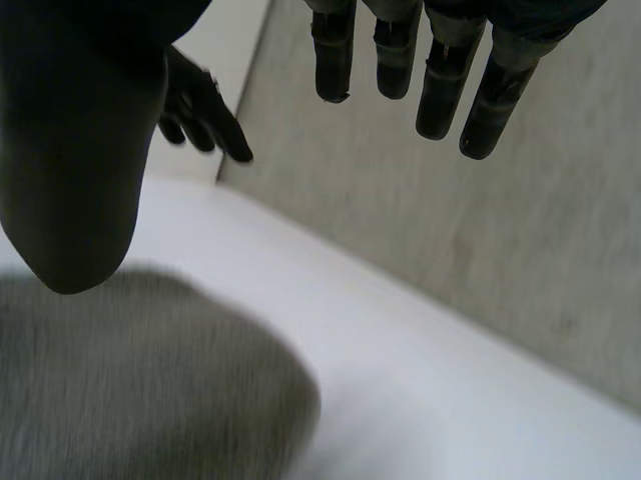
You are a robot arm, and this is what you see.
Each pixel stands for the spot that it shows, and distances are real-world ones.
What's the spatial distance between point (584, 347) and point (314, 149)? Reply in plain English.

distance from point (584, 347) to point (314, 149) is roughly 57.8 centimetres

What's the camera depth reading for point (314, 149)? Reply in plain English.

From where the picture was taken, point (314, 149) is about 82.1 centimetres away.

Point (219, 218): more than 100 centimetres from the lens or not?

no

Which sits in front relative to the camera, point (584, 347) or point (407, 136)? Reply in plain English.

Depth-wise, of point (584, 347) and point (407, 136), the nearer is point (584, 347).

